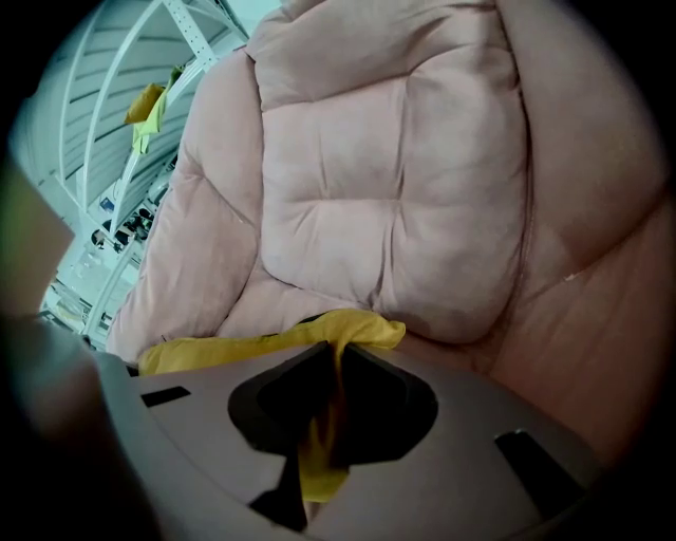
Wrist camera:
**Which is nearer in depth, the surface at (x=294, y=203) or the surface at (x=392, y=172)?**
the surface at (x=392, y=172)

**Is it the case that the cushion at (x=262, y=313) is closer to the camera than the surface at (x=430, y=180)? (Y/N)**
N

